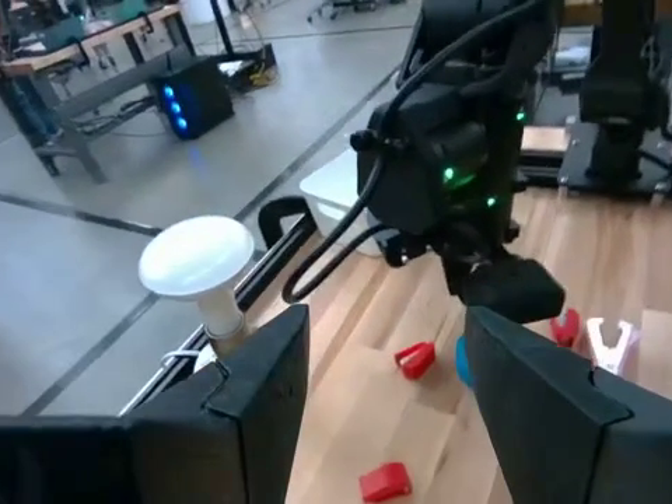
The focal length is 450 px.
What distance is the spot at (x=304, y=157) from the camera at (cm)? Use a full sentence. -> The picture puts the spot at (x=304, y=157) at a depth of 311 cm.
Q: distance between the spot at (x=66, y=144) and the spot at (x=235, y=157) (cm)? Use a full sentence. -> Between the spot at (x=66, y=144) and the spot at (x=235, y=157), the distance is 147 cm.
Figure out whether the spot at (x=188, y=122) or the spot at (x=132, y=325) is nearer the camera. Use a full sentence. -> The nearer to the camera, of the spot at (x=132, y=325) and the spot at (x=188, y=122), is the spot at (x=132, y=325).
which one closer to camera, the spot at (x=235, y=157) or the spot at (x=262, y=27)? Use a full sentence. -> Of the spot at (x=235, y=157) and the spot at (x=262, y=27), the camera is closer to the spot at (x=235, y=157).
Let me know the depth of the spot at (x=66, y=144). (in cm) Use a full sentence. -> The distance from the camera to the spot at (x=66, y=144) is 369 cm.
